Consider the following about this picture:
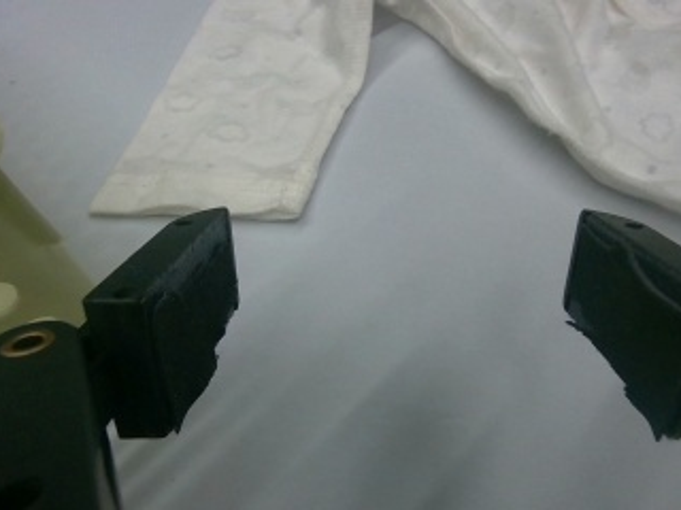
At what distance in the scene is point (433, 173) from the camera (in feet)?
0.60

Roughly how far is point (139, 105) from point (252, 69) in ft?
0.19

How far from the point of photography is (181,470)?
126 millimetres

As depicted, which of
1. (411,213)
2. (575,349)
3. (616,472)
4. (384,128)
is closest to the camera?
(616,472)

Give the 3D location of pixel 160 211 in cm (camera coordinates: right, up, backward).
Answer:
(-7.0, 1.7, -18.6)

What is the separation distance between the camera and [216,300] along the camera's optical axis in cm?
9.6

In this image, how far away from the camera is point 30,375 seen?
64mm

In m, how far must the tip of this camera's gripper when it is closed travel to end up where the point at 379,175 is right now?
0.08

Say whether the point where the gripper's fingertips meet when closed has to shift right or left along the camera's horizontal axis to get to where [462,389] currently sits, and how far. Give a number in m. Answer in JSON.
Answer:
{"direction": "right", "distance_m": 0.023}

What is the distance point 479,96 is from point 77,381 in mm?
197

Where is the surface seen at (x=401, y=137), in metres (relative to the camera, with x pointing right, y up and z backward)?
(0.026, 0.051, -0.197)

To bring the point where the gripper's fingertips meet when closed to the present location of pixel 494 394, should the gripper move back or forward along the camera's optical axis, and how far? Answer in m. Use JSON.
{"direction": "forward", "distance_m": 0.021}

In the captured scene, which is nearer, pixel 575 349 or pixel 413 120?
pixel 575 349

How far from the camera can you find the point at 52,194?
199 millimetres

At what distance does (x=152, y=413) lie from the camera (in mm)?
75

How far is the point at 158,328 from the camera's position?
74 millimetres

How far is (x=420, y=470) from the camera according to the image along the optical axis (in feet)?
0.39

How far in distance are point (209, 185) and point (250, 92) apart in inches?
2.53

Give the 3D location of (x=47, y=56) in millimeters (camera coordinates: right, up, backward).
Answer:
(-164, 112, -269)

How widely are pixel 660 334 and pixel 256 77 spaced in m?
0.21

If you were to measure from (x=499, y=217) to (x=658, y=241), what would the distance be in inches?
3.28

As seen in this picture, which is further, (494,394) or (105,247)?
(105,247)

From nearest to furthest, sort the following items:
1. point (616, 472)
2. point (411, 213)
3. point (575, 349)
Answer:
point (616, 472)
point (575, 349)
point (411, 213)

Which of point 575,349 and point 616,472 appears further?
point 575,349

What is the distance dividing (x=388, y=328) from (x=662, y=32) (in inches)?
7.81

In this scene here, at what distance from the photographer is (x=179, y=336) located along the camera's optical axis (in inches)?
3.17

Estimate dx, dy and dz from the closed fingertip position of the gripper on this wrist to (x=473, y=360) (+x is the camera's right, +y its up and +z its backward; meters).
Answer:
(0.028, -0.036, -0.028)
